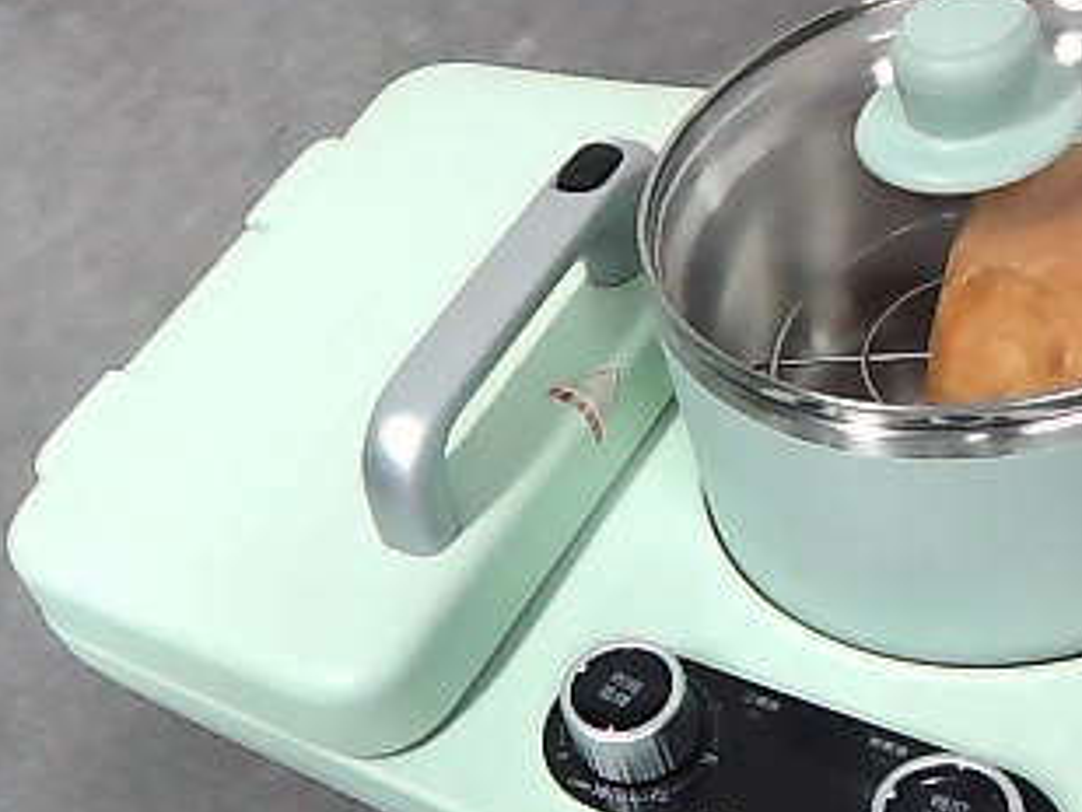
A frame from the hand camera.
Q1. If this photo were flipped top to bottom, which half would the mint-green knob appear in, left or right?
A1. right

Q2. Scanning upward from the bottom edge of the image, which of the mint-green knob or the orange-brown potato do you hit first?
A2. the orange-brown potato

